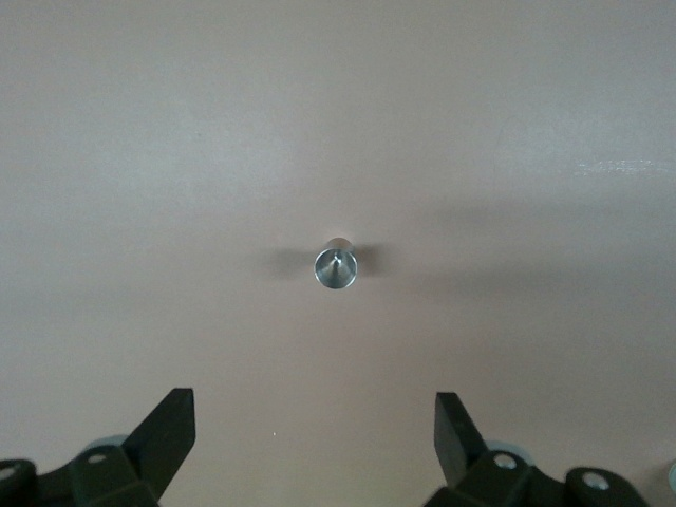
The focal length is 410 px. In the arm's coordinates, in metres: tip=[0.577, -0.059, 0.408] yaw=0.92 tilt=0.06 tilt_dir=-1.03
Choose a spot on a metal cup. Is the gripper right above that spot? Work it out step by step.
Metal cup: at (337, 266)
Where the gripper would land: (338, 272)
Error right in the picture ≈ -0.001 m
Error up in the picture ≈ 0.007 m
Picture right, in the arm's axes = (cos(yaw), sin(yaw)) = (cos(0.92), sin(0.92)) = (0.606, 0.796)
Picture up, in the arm's axes = (-sin(yaw), cos(yaw)) = (-0.796, 0.606)
Move = error right × picture right + error up × picture up = -0.001 × (0.606, 0.796) + 0.007 × (-0.796, 0.606) = (-0.006, 0.003) m
New position = tip + move = (0.577, -0.059) + (-0.006, 0.003) = (0.571, -0.056) m
Length of the move = √((-0.006)² + 0.003²) = 0.007 m
Lined up (within 0.02 m)? 0.007 < 0.02, so yes
